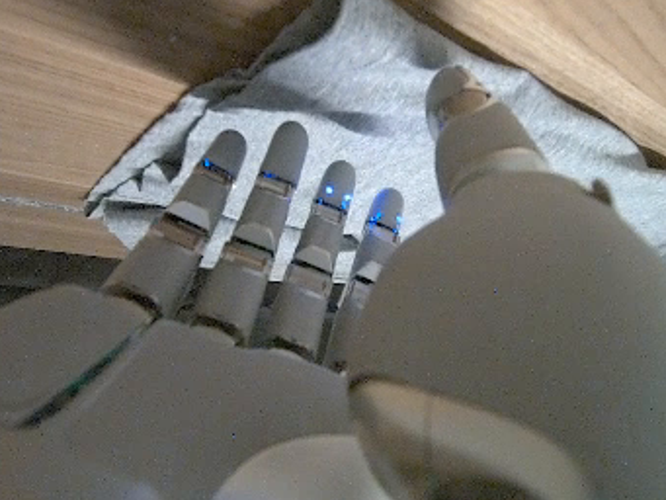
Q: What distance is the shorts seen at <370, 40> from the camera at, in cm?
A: 13.3 centimeters, roughly.
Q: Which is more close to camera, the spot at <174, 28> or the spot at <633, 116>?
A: The spot at <174, 28> is nearer the lens.
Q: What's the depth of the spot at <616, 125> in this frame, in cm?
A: Approximately 19.5 centimeters.
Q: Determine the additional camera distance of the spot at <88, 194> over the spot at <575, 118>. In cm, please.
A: 14.1 centimeters more distance.
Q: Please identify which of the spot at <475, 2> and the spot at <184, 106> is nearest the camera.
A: Going with the spot at <475, 2>.
